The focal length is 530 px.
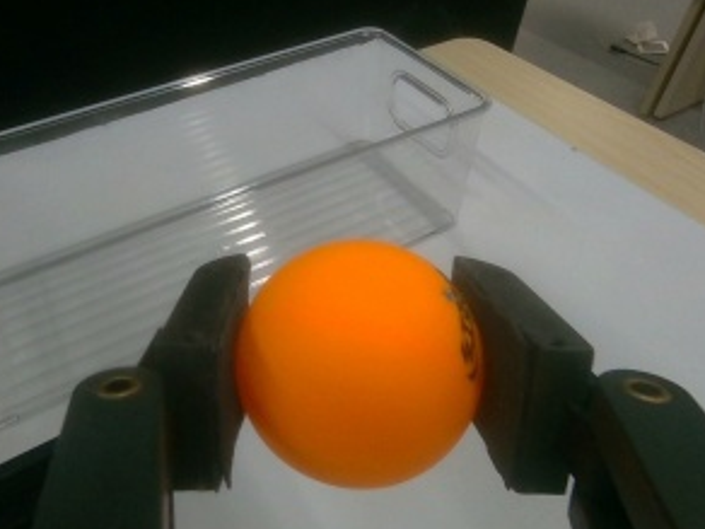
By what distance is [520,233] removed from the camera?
0.291 metres

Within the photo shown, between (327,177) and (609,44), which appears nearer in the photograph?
(327,177)

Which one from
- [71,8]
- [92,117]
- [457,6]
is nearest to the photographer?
[92,117]

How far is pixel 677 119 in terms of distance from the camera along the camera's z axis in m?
1.620

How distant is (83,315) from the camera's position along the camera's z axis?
20.1 cm

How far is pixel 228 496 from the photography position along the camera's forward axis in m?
0.191

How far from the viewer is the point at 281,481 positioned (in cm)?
19.6

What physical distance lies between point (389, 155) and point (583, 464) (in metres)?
0.169

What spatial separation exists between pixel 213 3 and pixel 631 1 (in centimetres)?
195.2

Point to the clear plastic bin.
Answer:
[153, 213]

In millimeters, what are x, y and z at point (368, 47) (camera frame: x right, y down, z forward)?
(8, -120, 291)

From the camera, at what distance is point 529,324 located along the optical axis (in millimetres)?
73

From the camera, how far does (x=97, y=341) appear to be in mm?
225

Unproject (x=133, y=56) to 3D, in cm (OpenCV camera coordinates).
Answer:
(-41.3, -39.3, 95.0)

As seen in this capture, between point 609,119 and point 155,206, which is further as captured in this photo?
point 609,119

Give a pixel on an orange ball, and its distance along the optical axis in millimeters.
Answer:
[356,361], 65 millimeters

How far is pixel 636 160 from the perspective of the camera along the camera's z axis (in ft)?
1.224

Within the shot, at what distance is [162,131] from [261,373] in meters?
0.222

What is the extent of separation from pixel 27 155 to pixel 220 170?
10.1 cm
